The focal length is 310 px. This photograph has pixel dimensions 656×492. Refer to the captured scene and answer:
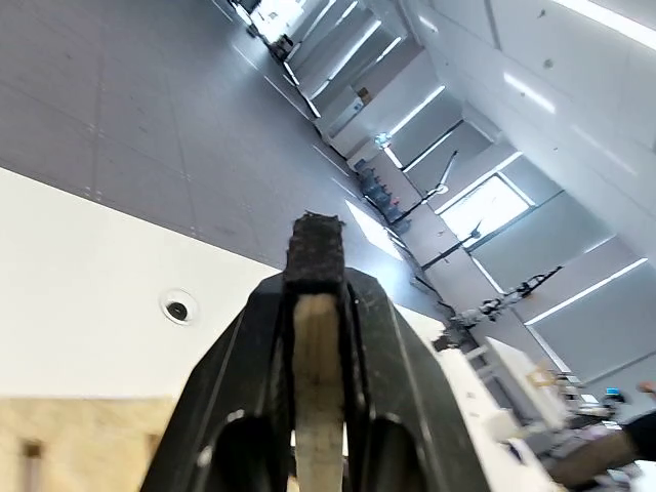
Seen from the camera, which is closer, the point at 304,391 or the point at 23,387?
the point at 304,391

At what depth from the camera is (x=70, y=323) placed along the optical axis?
0.306m

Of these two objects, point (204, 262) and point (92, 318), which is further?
point (204, 262)

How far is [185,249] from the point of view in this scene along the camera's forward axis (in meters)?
0.489

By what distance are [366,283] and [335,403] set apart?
0.030 meters

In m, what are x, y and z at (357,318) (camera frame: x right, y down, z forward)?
(0.006, 0.012, 0.068)

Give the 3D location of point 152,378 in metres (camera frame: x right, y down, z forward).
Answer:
(-0.187, 0.125, 0.332)

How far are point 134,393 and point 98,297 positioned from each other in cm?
11.3

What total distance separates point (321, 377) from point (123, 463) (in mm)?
274

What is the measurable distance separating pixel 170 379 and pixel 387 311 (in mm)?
356

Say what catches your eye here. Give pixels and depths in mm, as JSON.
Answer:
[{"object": "leg", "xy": [316, 411], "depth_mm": 75}]

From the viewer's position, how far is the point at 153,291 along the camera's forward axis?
1.307 feet

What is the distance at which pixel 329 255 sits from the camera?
73 millimetres

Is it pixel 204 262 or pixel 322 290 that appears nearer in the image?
pixel 322 290

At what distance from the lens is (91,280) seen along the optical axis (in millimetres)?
348

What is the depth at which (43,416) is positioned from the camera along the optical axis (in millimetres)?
228

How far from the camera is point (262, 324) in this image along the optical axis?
6.8 centimetres

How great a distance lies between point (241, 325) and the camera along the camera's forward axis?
2.70 inches
